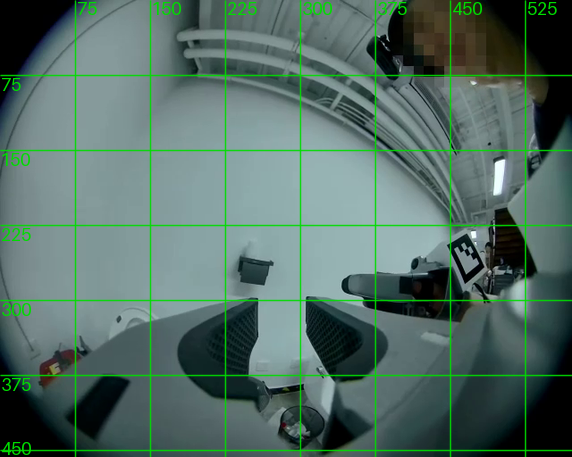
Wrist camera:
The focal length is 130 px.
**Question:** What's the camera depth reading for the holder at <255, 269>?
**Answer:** 665 millimetres

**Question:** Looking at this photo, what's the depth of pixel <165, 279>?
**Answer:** 584 millimetres

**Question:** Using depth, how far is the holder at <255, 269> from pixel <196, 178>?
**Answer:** 657 millimetres

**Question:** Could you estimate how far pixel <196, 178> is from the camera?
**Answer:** 715 millimetres

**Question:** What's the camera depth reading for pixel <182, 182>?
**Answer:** 686 millimetres

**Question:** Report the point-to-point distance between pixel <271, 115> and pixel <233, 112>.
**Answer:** 312 millimetres

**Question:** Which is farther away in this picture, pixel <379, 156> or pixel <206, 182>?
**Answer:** Pixel <379, 156>

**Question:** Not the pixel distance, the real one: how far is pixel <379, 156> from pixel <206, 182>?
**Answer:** 1823 millimetres

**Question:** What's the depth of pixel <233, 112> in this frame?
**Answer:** 847 millimetres

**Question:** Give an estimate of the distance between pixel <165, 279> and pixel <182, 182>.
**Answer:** 585 millimetres

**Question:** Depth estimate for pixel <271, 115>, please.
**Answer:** 944 millimetres

